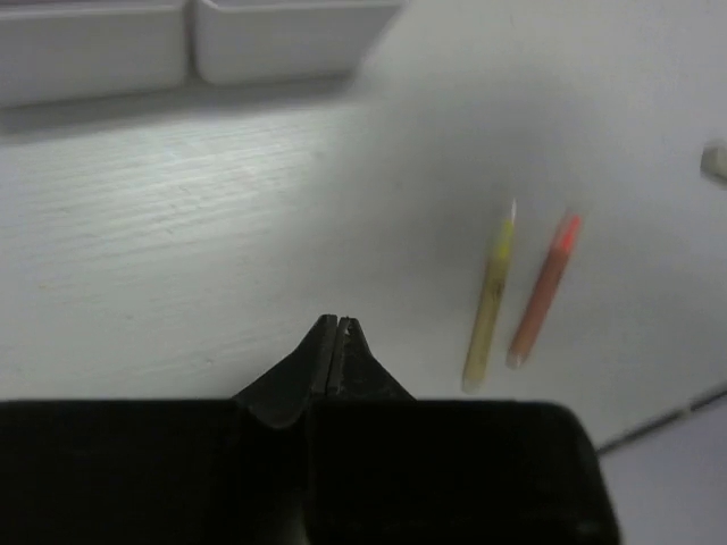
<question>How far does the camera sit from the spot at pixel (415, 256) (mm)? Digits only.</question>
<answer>262</answer>
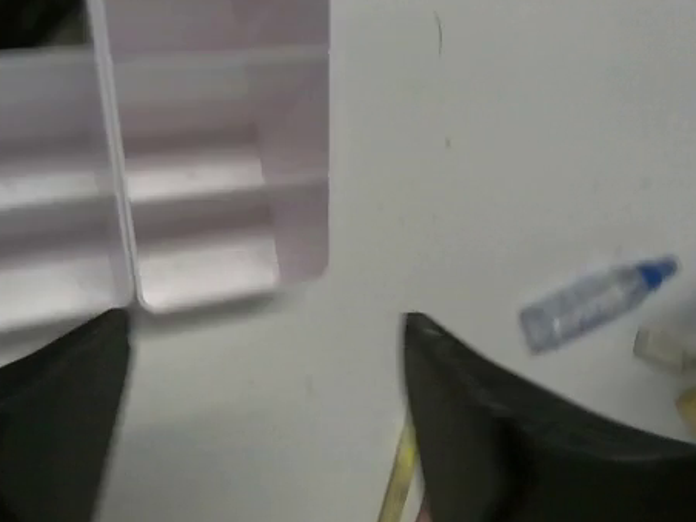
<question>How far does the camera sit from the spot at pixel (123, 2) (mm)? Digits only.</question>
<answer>242</answer>
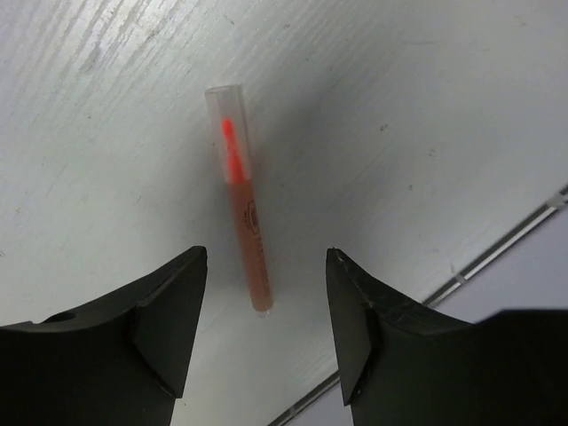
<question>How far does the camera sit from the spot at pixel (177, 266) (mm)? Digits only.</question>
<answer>116</answer>
